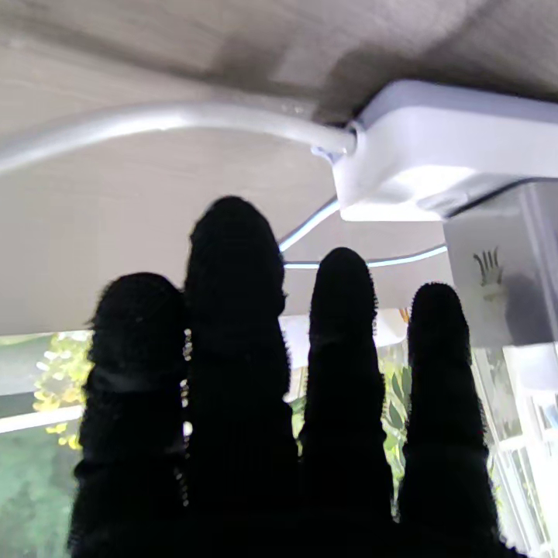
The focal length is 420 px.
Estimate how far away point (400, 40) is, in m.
0.11
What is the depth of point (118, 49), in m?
0.10
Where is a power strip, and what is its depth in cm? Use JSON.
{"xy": [484, 139], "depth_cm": 12.7}
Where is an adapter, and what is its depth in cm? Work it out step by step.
Position in the image: (522, 263)
Edges: (504, 191), (547, 343)
Apparent span = √((547 − 504)² + (343 − 191)²) = 158 px
Actual span ≈ 5.3 cm
Distance = focal length × actual span / apparent span = 420 × 5.3 / 158 = 14.1 cm
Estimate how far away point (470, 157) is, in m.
0.12
